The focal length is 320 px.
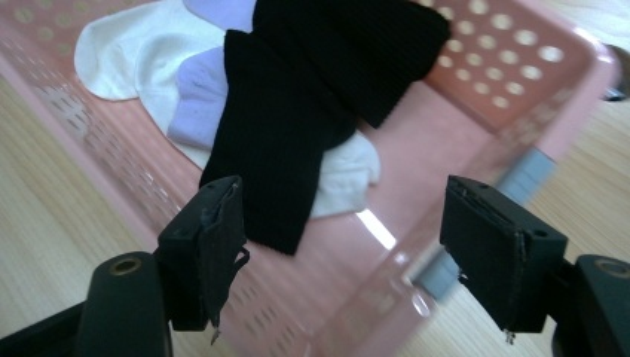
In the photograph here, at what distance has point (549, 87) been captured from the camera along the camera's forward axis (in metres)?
0.175

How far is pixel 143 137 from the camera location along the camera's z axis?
23.2 cm

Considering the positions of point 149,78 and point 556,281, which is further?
point 149,78

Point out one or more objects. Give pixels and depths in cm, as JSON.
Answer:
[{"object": "black sock", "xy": [297, 127], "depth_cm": 21.1}, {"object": "lavender sock", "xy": [195, 101], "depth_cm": 22.0}, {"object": "white sock", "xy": [125, 51], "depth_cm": 24.7}]

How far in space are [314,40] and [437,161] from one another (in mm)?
116

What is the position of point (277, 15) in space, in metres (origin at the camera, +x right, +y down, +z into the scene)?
(-0.025, -0.112, 0.219)

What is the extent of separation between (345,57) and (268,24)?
6.2 centimetres

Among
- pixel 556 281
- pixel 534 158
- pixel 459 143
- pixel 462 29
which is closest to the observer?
pixel 556 281

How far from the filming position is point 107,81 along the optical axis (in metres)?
0.241

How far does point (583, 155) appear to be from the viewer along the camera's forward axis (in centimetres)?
22.1

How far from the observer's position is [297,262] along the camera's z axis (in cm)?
20.6

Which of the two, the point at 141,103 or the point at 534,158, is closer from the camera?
the point at 534,158

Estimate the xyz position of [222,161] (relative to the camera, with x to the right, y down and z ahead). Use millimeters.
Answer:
(-59, -12, 210)

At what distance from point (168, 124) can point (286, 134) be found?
0.266 ft

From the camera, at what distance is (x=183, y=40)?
0.234m

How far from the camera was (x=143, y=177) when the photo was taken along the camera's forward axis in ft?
0.654

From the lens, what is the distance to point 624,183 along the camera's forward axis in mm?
215

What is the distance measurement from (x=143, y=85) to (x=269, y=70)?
8.8 centimetres
